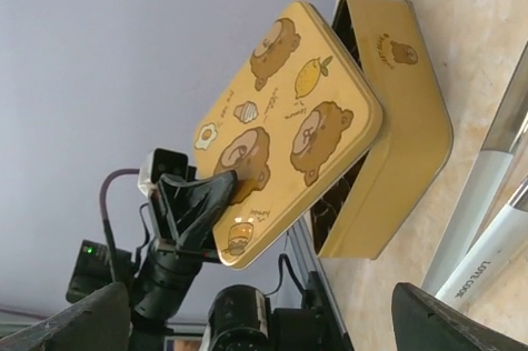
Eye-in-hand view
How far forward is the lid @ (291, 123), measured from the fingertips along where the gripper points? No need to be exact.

Around 23 centimeters.

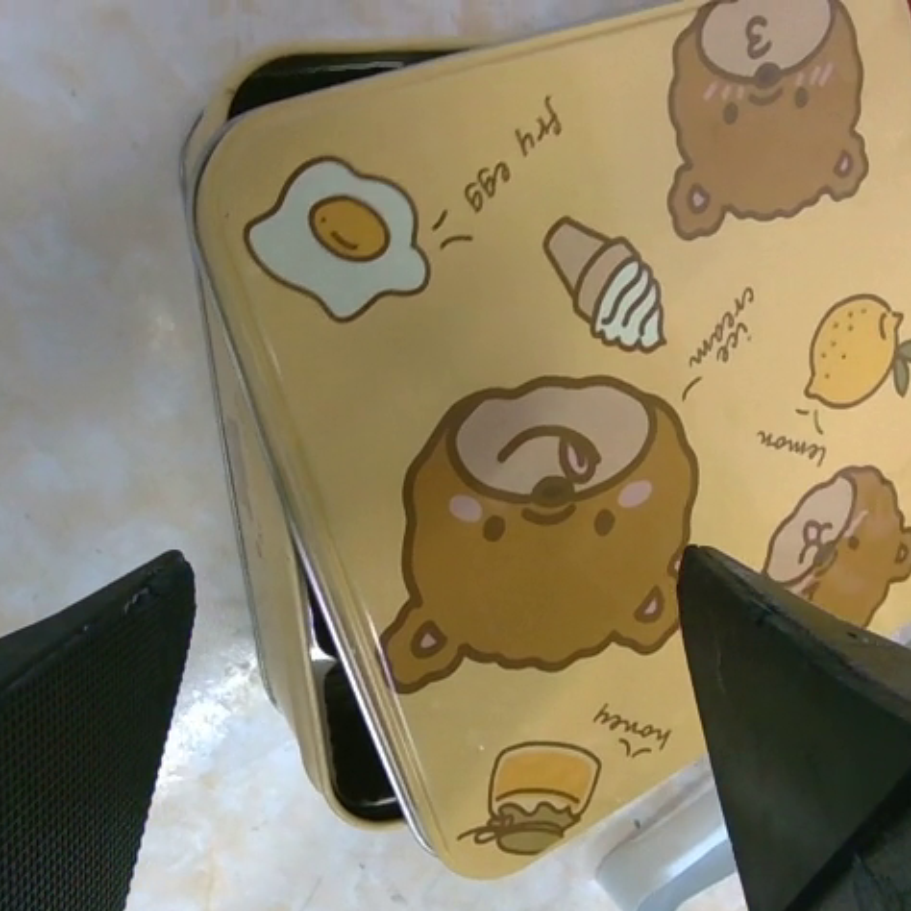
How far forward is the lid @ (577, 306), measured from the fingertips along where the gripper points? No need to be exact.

Around 6 centimeters.

